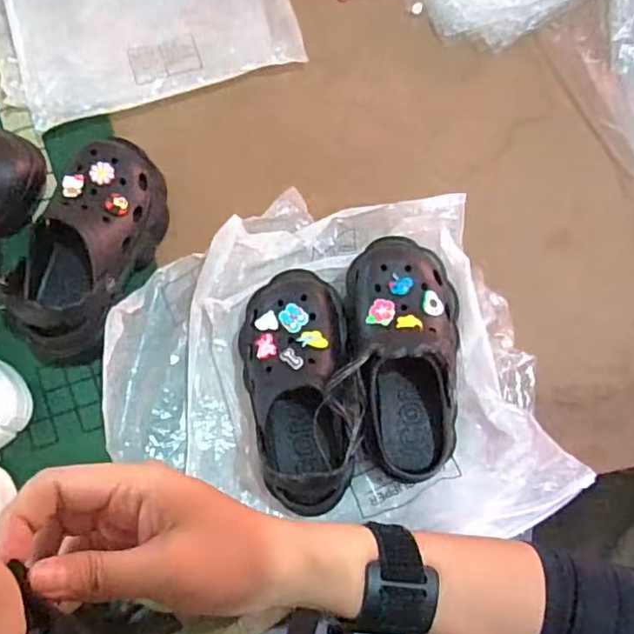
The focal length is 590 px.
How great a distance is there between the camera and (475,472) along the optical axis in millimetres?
604

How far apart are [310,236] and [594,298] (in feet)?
1.032

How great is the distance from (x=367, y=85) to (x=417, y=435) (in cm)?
41.2

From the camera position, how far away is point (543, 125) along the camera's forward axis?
69.7 cm

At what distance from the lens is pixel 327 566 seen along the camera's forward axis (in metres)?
0.259

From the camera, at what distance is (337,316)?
2.026ft

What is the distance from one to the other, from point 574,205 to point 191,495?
58.0cm

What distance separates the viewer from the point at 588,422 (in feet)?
2.084

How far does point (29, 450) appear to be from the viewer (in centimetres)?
62.5

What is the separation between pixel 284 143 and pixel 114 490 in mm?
570

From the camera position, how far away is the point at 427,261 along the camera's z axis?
0.612 metres

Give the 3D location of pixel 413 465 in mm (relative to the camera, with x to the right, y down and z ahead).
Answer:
(95, 147, 573)

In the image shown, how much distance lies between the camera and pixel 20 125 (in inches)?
27.65

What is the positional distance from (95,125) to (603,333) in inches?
24.55

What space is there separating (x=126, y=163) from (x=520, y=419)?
1.597ft

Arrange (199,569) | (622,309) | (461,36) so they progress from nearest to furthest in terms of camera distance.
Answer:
(199,569) < (622,309) < (461,36)

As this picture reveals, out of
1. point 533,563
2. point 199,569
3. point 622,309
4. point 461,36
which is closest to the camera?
point 199,569

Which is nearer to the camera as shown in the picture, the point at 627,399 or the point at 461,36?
the point at 627,399

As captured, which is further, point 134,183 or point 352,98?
point 352,98

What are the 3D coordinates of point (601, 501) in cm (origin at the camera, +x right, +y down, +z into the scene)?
(35.5, 23.2, 72.8)

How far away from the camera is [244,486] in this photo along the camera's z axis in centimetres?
62.2

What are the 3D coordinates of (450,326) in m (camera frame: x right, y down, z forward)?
(0.130, 0.012, 0.591)

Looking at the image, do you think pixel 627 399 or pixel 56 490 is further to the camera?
pixel 627 399
